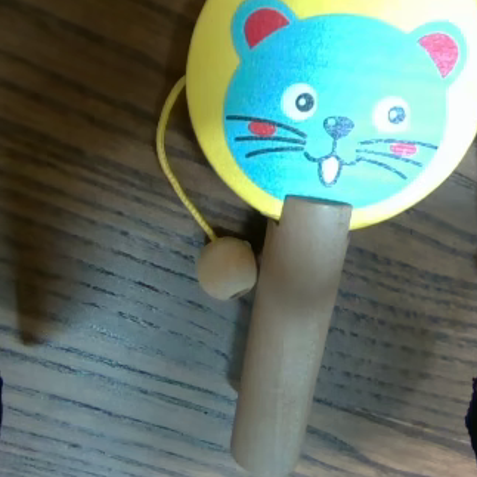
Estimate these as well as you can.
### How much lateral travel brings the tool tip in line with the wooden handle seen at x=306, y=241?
right by 13 mm

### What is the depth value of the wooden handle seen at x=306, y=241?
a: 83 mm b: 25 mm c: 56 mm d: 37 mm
a

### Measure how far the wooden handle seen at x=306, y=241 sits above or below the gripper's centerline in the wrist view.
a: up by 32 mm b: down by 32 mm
a

